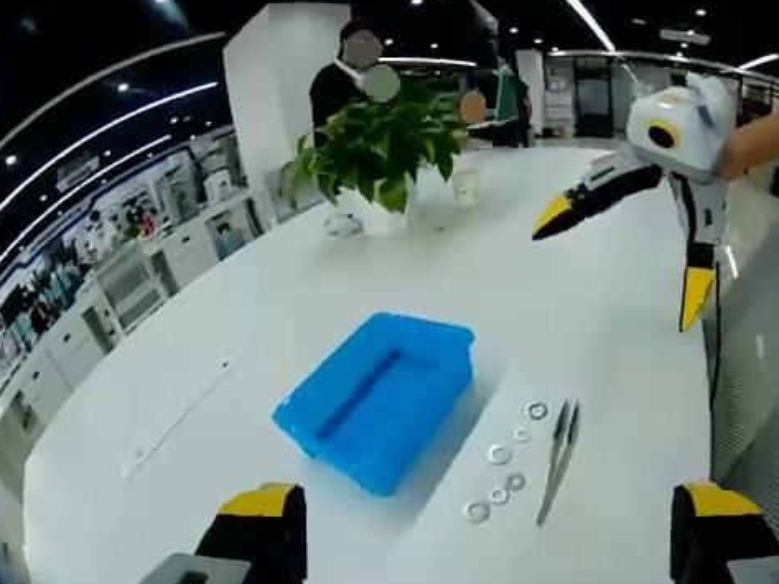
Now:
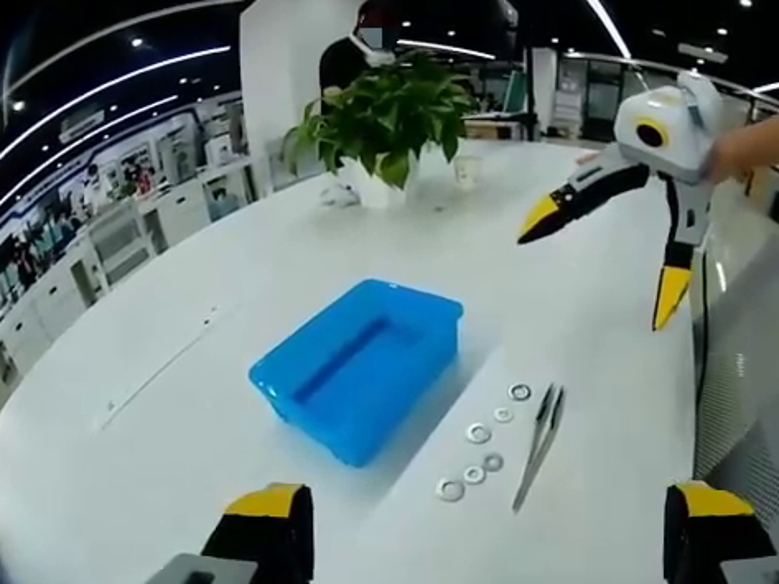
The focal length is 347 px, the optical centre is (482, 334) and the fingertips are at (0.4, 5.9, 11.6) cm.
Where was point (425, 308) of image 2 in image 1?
[437, 337]
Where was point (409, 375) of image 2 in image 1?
[426, 406]
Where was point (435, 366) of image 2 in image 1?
[452, 393]
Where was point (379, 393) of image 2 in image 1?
[399, 426]
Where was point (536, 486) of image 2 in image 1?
[557, 501]
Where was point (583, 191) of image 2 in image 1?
[595, 190]
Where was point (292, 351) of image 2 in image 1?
[313, 390]
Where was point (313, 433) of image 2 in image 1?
[340, 467]
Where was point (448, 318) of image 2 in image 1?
[460, 345]
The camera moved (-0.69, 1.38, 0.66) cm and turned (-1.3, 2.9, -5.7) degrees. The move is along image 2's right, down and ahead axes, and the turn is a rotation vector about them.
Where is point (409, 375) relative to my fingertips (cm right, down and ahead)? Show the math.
Same point in image 1: (426, 406)
Lens distortion: small
Corrected for the turn = (426, 406) rotated by (1.3, -2.9, 5.7) degrees = (402, 392)
Disparity in y = 392 − 375 = 17 px
Pixels from centre = 392 − 334 = 58 px
Depth = (focal length × move down − pixels from centre × move ahead) / disparity = (347 × 1.38 − 58 × 0.66) / 17 = (478.86 − 38.28) / 17 = 440.58 / 17 = 25.9 cm
Right of the camera ≈ -5.6 cm
Down from the camera ≈ 3.2 cm
Offset = (right, down, depth) − fingertips = (-5.6, 3.2, 25.9) − (0.4, 5.9, 11.6) = (-6.0, -2.7, 14.3) cm
Between the fingers? no
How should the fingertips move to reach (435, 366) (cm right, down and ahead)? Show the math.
Same point in image 1: (452, 393)
Lens distortion: small
Corrected for the turn = (452, 393) rotated by (1.3, -2.9, 5.7) degrees = (429, 381)
Disparity in y = 381 − 366 = 15 px
Pixels from centre = 381 − 334 = 47 px
Depth = (focal length × move down − pixels from centre × move ahead) / disparity = (347 × 1.38 − 47 × 0.66) / 15 = (478.86 − 31.02) / 15 = 447.84 / 15 = 29.9 cm
Right of the camera = (x − centre x) × depth / focal length = (435 − 482) × 29.9 / 347 = -4.0 cm
Down from the camera = (y − centre y) × depth / focal length = (366 − 334) × 29.9 / 347 = 2.8 cm
Offset = (right, down, depth) − fingertips = (-4.0, 2.8, 29.9) − (0.4, 5.9, 11.6) = (-4.4, -3.1, 18.3) cm
Between the fingers? no
